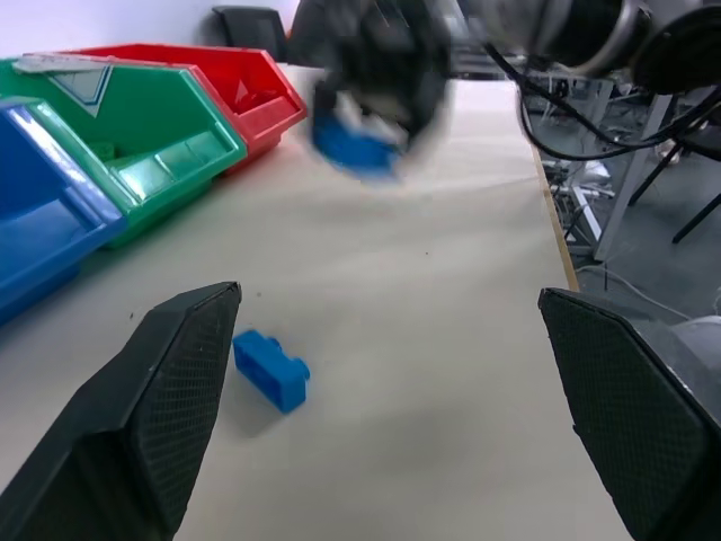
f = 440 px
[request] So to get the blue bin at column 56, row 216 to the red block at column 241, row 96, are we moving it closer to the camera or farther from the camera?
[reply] farther
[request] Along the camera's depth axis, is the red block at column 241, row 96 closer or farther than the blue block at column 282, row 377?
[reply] farther
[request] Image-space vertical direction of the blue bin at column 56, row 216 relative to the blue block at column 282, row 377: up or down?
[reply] up
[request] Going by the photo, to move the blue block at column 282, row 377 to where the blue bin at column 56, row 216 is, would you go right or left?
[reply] left
